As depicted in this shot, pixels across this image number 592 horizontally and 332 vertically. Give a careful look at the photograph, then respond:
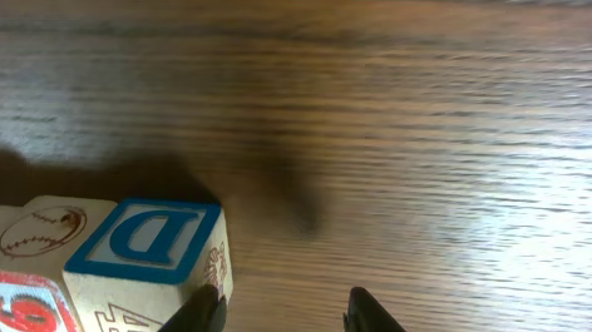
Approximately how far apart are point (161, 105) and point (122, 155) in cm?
2.0

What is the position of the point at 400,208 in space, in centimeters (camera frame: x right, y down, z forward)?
(2.6, 1.1, 10.3)

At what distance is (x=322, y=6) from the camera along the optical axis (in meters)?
0.082

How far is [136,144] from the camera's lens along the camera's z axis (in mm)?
104

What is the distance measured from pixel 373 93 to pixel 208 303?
56 mm

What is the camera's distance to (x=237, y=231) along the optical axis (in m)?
0.114

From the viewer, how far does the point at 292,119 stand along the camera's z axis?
9.5 centimetres

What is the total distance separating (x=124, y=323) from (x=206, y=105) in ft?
0.179

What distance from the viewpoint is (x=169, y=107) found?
0.098 metres

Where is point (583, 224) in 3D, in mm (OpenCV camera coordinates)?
(68, 14, 98)

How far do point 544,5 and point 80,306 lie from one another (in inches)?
4.59

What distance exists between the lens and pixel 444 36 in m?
0.082

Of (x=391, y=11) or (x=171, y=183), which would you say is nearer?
(x=391, y=11)

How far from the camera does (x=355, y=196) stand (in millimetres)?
103

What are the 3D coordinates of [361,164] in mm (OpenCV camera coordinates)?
(16, 0, 98)

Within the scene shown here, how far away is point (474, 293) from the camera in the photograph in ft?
0.372

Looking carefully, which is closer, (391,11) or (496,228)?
(391,11)

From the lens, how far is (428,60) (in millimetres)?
84

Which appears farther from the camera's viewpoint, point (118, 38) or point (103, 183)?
point (103, 183)

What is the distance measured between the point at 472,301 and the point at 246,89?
84 millimetres

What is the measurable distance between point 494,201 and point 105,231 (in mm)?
95
